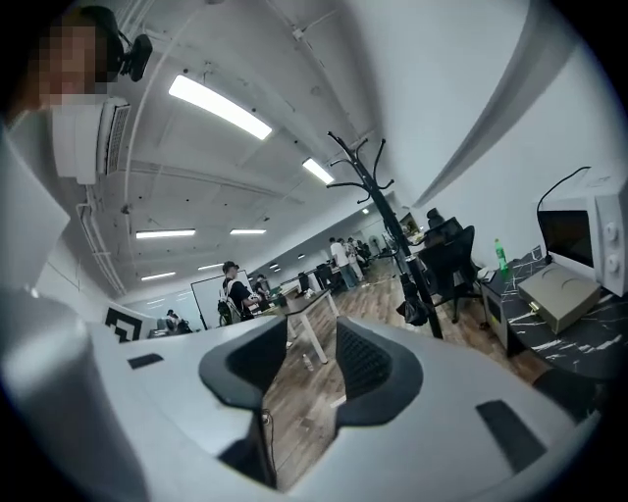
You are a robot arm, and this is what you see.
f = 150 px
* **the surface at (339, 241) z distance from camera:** 4.84 m
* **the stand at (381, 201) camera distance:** 0.69 m
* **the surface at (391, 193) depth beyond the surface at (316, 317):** 0.62 m
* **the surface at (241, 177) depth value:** 2.90 m
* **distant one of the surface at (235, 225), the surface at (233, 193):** the surface at (235, 225)
